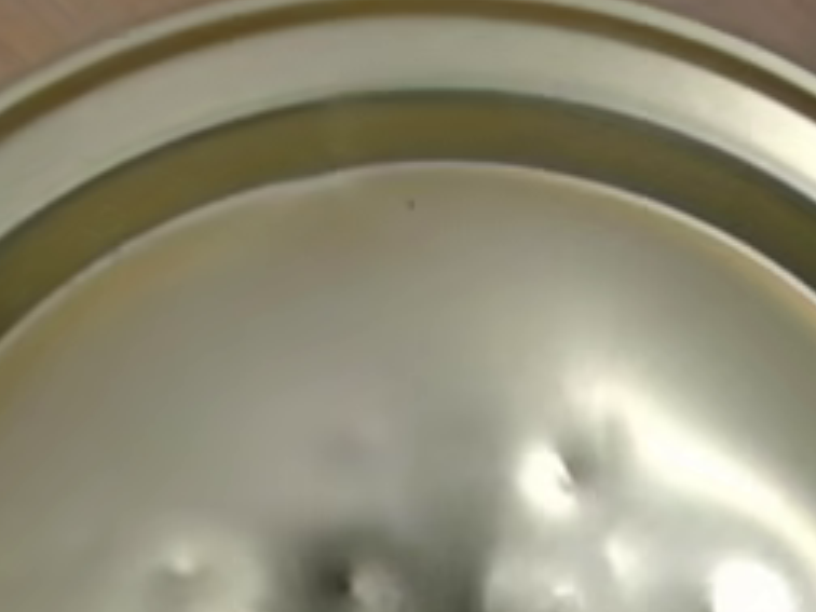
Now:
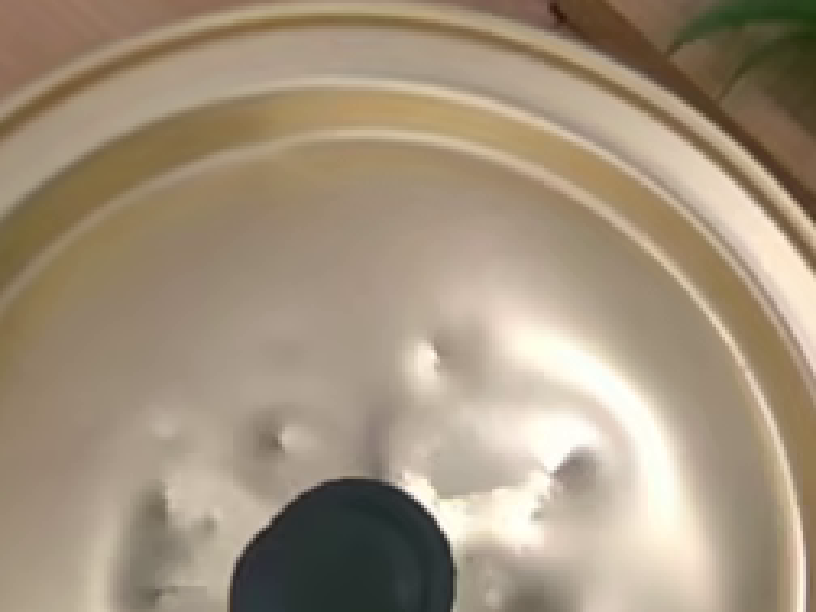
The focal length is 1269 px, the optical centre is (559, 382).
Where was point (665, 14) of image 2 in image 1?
out of view
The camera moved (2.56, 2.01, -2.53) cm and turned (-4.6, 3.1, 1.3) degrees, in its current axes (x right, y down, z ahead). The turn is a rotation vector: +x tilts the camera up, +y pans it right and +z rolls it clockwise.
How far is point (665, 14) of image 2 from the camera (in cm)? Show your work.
In image 1: out of view, so can't triangulate
Depth by eye ≈ 23.7 cm
